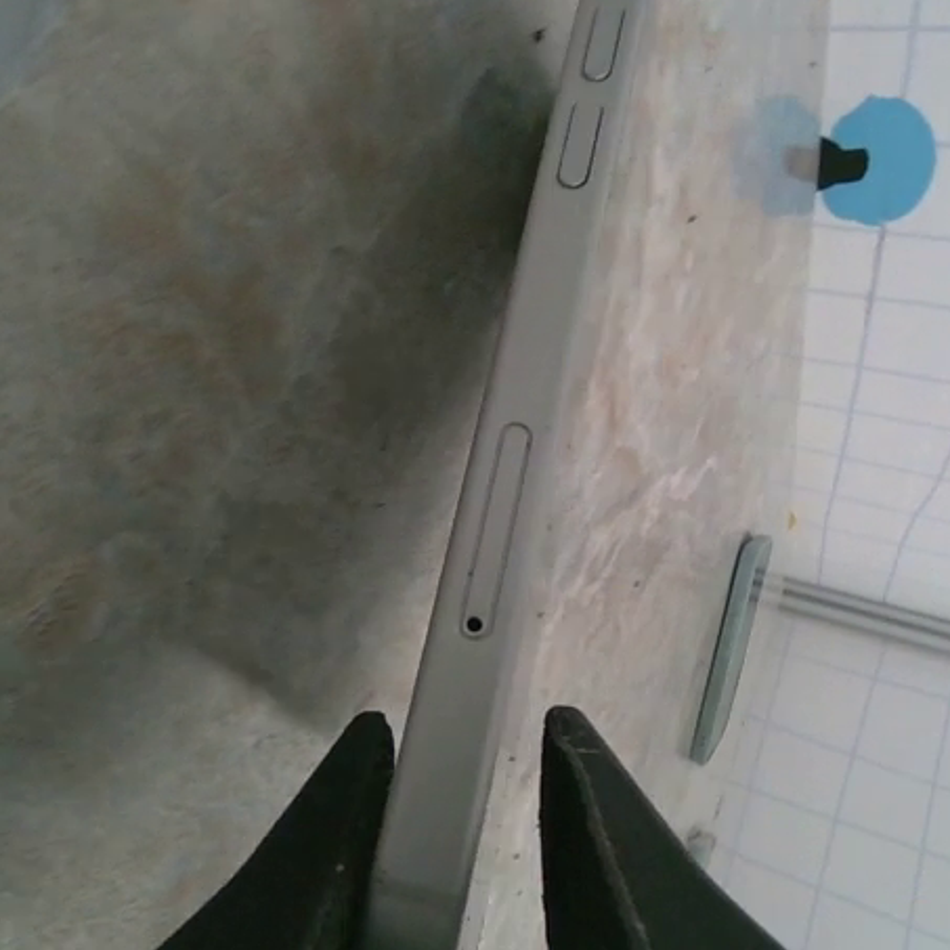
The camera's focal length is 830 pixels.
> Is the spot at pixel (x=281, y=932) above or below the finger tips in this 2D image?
below
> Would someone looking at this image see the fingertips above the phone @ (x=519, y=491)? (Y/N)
N
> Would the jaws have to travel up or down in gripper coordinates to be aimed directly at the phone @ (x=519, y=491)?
up
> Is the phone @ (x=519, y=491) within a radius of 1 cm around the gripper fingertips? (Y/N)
N
